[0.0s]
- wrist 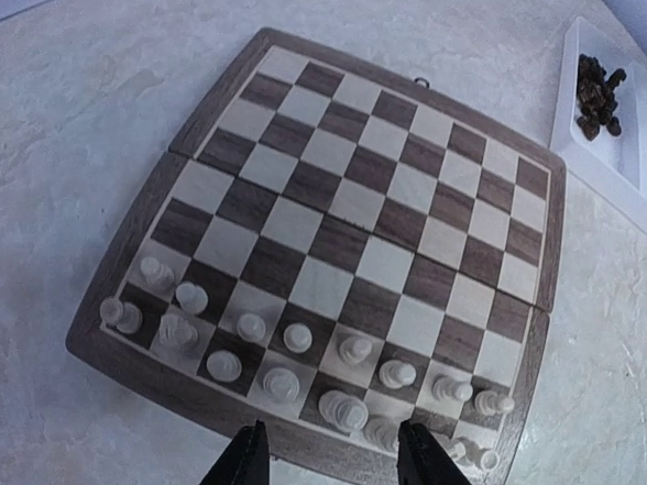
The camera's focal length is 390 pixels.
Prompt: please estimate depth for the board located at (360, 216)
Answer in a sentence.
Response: The depth is 24.3 cm.

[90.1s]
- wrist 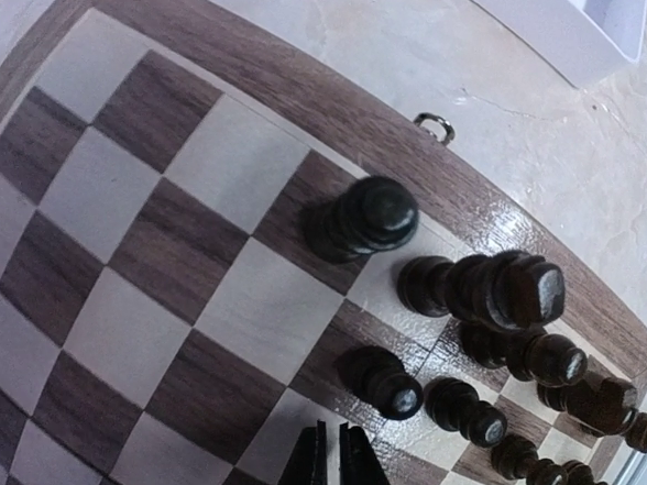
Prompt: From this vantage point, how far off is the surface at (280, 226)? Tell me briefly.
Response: Approximately 10.5 cm.

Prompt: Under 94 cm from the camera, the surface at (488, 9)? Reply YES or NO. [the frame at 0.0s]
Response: YES

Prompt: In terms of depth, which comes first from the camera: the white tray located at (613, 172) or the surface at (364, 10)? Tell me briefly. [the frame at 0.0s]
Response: The white tray located at (613, 172), I think.

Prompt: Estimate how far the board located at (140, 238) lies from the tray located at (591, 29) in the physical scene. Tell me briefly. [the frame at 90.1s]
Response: 18.2 cm

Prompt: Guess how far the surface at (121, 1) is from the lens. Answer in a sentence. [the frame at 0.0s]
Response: That's 32.0 cm.

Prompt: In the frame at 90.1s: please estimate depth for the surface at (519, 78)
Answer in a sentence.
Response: The camera is 14.7 cm from the surface at (519, 78).

